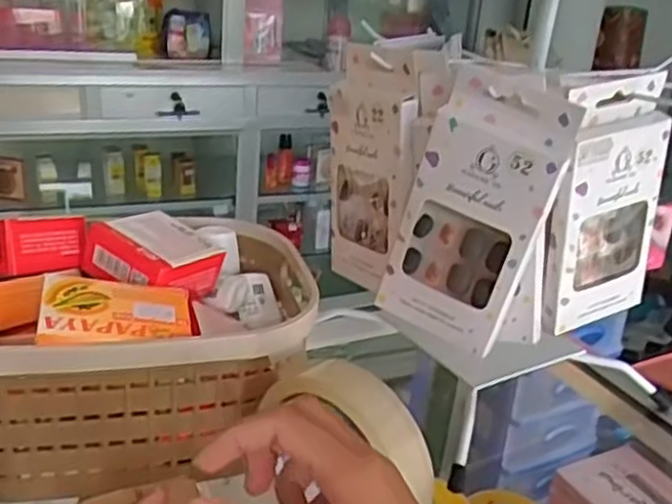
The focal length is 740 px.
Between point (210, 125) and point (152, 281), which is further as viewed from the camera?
point (210, 125)

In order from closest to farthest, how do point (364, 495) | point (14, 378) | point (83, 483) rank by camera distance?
point (364, 495) → point (14, 378) → point (83, 483)

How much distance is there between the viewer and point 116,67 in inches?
68.28

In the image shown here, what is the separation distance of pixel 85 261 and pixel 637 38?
2430 millimetres

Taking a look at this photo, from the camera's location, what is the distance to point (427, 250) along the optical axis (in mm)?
404

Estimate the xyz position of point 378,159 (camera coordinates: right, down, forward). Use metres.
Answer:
(0.024, -0.052, 0.420)

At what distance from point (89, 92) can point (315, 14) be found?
690 mm

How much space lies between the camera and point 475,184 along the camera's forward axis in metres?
0.376

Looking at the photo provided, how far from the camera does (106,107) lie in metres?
1.624

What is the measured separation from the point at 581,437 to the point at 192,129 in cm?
122.6

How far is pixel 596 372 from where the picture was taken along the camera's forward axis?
1.787 ft

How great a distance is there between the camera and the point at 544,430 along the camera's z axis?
0.724 m

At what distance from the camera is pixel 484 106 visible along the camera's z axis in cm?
37.6

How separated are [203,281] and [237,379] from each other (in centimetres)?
8.0

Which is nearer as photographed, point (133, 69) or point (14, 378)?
point (14, 378)

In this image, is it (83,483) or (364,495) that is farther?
(83,483)

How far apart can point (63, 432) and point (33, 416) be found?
18 millimetres

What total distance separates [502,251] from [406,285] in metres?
0.059

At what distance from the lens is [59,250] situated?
0.422 m

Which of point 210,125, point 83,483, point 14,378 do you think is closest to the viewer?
point 14,378

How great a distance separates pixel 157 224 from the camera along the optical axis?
44.8 centimetres

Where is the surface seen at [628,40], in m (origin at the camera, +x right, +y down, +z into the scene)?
(0.966, -0.699, 2.463)

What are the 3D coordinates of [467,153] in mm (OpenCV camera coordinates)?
(66, -50, 374)
